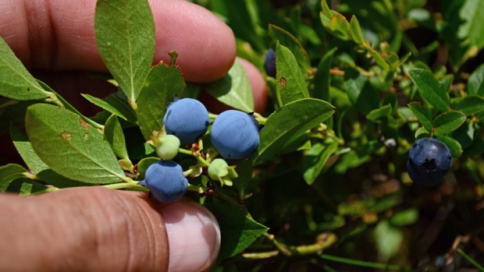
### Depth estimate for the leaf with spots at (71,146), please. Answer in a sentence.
That's 0.171 meters.

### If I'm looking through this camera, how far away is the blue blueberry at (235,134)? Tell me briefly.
0.166 meters from the camera.

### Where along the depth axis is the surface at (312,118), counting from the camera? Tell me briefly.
0.175 meters.

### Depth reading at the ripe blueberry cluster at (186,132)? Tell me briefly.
Around 0.169 meters.

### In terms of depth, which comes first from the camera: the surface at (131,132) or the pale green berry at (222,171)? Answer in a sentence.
That's the pale green berry at (222,171).

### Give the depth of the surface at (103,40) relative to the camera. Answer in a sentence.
I'd estimate 0.180 meters.

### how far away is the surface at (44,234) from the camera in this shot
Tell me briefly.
Somewhere near 0.150 meters.

